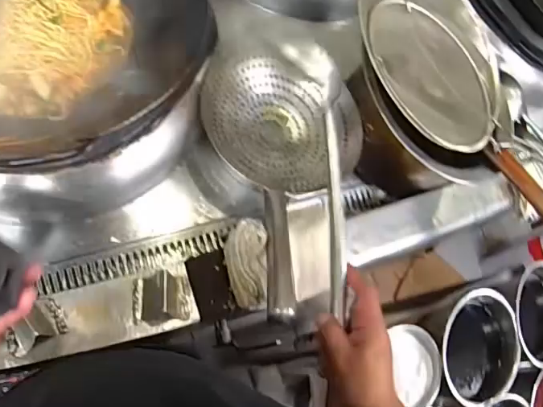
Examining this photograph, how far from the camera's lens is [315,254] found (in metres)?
0.634

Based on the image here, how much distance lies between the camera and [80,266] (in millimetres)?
621

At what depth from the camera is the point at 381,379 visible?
45.7cm

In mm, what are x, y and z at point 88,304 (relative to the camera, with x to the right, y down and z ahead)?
(-220, 125, 562)

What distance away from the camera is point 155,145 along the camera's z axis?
638 millimetres

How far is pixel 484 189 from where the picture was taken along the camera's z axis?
32.23 inches

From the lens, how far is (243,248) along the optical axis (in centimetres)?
58.0

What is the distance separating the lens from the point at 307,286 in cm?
62.0

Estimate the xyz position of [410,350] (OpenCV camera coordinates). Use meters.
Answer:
(0.201, 0.192, 0.638)

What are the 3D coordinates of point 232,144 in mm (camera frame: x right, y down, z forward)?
(-54, -83, 693)

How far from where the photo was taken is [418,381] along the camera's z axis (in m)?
0.619

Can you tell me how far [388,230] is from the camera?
2.468ft
